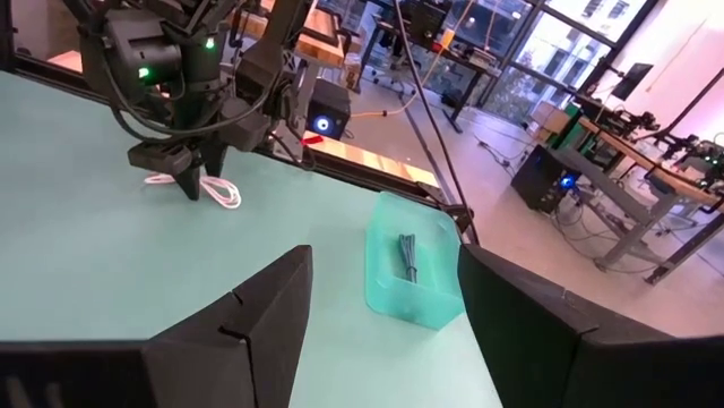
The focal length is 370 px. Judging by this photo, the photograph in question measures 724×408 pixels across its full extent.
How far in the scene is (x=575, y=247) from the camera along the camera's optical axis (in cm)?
299.0

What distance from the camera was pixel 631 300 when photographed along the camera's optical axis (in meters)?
2.58

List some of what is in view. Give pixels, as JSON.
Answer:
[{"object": "grey cable", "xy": [408, 256]}]

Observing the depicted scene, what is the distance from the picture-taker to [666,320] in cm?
254.9

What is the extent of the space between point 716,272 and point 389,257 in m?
4.74

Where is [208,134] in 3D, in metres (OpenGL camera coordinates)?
(-0.175, 0.076, -0.425)

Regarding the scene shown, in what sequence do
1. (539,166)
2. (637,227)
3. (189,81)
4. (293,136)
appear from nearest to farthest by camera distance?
(189,81) → (293,136) → (637,227) → (539,166)

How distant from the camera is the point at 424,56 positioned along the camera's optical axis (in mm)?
3889

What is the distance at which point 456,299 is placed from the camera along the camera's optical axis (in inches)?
16.99

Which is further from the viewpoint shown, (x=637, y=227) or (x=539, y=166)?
(x=539, y=166)

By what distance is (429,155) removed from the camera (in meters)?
3.07

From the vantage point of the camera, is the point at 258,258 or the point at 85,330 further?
the point at 258,258

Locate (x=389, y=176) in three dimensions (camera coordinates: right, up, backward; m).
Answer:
(0.059, 0.046, -0.726)

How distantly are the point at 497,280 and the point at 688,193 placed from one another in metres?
3.28

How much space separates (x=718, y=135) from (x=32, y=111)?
14.393ft

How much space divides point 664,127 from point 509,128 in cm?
171.2

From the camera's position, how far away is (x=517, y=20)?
4.22 m

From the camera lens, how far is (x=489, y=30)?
421.3 cm
